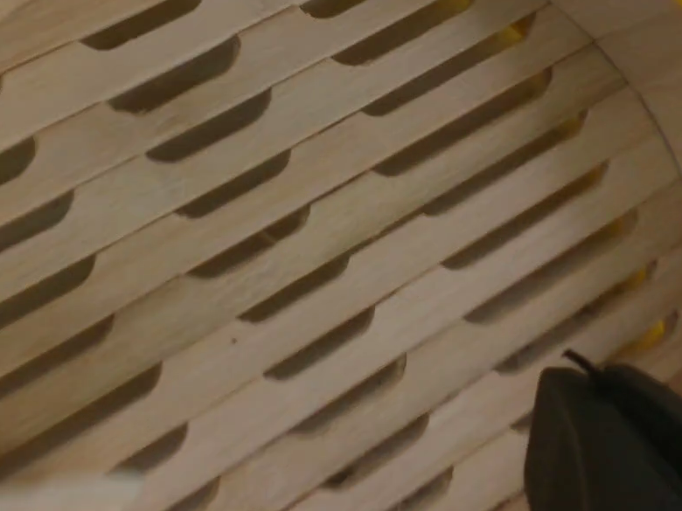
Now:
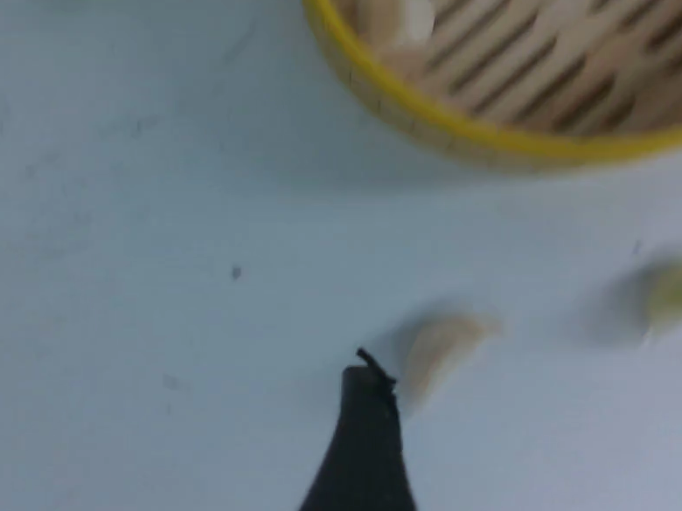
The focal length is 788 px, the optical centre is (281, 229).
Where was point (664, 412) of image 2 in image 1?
out of view
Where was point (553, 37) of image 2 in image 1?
out of view
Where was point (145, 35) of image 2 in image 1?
out of view
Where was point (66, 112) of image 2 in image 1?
out of view
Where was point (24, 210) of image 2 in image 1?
out of view
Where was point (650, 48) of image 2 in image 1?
out of view
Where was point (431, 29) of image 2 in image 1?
out of view
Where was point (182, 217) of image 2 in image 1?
out of view
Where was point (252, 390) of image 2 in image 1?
out of view
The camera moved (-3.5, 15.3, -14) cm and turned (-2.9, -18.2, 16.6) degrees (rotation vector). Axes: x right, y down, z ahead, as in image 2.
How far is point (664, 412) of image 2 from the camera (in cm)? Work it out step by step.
In image 1: out of view, so can't triangulate
Depth ≈ 33.3 cm
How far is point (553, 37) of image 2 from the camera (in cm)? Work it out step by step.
In image 1: out of view, so can't triangulate
Depth ≈ 31.8 cm
